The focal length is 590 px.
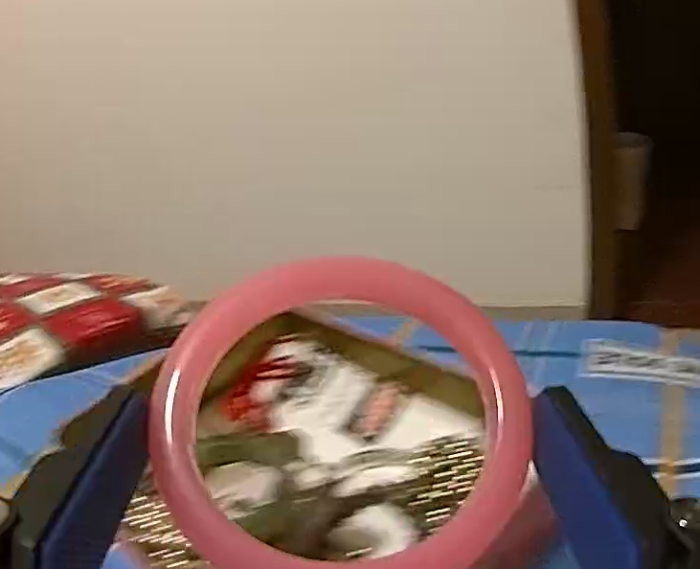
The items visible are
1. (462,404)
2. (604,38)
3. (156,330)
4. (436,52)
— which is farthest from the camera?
(436,52)

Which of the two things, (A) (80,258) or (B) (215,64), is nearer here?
(B) (215,64)

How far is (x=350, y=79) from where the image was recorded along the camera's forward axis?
3.983ft

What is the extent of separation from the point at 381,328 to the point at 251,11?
107.6cm

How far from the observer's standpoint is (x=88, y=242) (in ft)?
5.445

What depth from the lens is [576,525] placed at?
89mm

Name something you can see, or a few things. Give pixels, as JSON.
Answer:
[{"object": "pink bangle", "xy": [208, 488]}]

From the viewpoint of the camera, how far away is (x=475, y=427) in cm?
25.7

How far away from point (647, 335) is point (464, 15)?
969 millimetres

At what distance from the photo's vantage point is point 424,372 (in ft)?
0.873

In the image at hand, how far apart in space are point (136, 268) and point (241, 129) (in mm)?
580

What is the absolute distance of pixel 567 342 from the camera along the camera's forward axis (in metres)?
0.306

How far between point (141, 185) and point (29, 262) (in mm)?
634

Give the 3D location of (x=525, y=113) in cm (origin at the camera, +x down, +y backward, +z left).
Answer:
(-34.9, -114.3, -36.6)

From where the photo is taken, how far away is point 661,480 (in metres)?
0.209

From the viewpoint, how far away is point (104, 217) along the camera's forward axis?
159.5cm

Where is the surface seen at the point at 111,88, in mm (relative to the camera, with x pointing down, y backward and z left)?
(-507, -1389, 626)

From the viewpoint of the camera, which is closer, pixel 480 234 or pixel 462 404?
pixel 462 404
